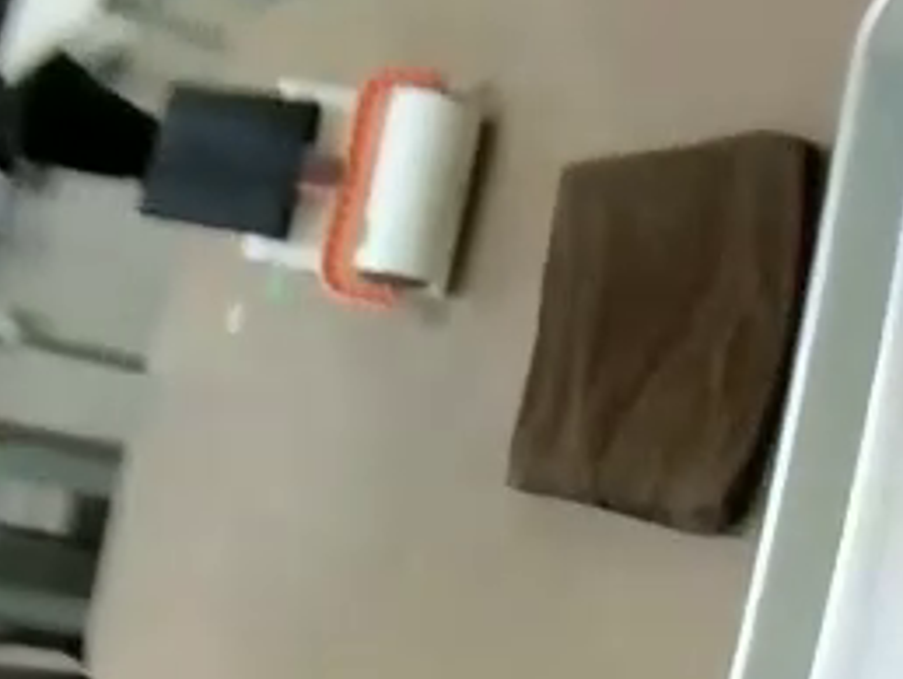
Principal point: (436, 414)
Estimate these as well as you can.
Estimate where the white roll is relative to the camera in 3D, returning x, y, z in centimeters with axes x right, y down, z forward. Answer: (-0.4, -14.6, 66.6)
